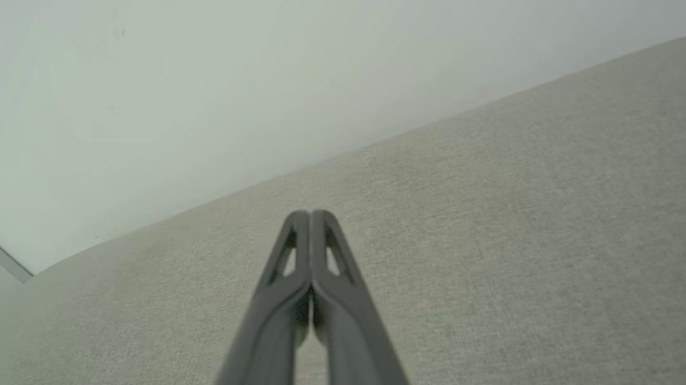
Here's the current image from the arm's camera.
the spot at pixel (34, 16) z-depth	24.5 in
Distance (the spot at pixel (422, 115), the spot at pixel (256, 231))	14.4 in
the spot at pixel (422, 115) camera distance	26.5 in
